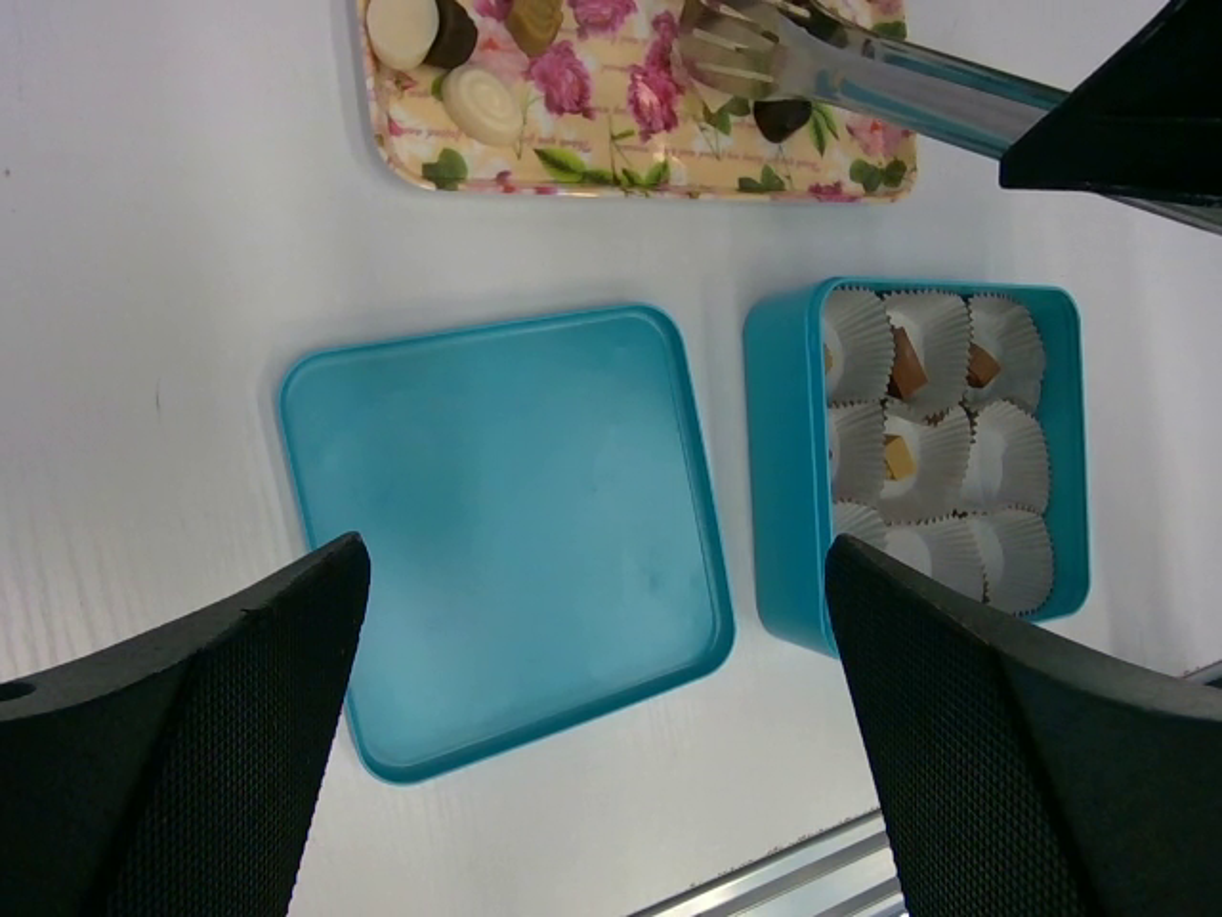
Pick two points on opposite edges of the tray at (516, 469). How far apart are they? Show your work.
Real size ≈ 18.8 cm
Opposite edges: (470, 330), (553, 732)
Size in the image = √((553 − 470)² + (732 − 330)²) = 410 px
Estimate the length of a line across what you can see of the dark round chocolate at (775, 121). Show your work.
Real size ≈ 2.6 cm
Opposite edges: (757, 121), (806, 121)
Size in the image = 806 − 757 = 49 px
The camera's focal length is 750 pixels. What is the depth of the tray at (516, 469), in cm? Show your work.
Depth = focal length × real size / size in the image = 750 × 18.8 / 410 = 34.4 cm
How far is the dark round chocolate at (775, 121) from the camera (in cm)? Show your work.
Depth = focal length × real size / size in the image = 750 × 2.6 / 49 = 39.8 cm
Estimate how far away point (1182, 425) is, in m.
0.544
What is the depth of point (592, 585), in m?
0.358
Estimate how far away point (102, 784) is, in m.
0.071
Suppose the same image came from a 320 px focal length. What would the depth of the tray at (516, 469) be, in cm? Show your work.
Depth = focal length × real size / size in the image = 320 × 18.8 / 410 = 14.7 cm
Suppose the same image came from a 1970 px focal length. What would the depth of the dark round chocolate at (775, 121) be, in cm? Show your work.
Depth = focal length × real size / size in the image = 1970 × 2.6 / 49 = 104.5 cm
